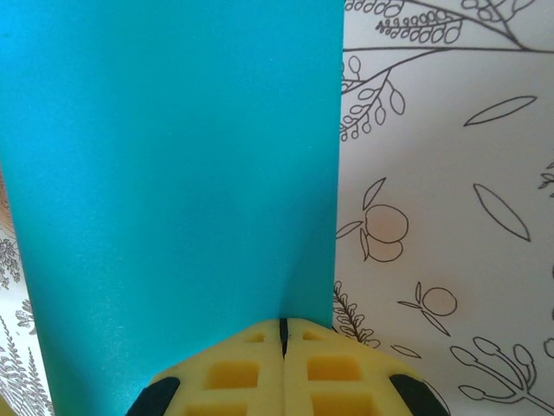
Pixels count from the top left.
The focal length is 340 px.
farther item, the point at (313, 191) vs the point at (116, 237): The point at (116, 237).
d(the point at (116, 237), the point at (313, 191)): 6.4 cm.
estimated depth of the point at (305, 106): 7.4 cm.
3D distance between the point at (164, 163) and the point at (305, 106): 4.1 cm.
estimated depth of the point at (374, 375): 6.2 cm.
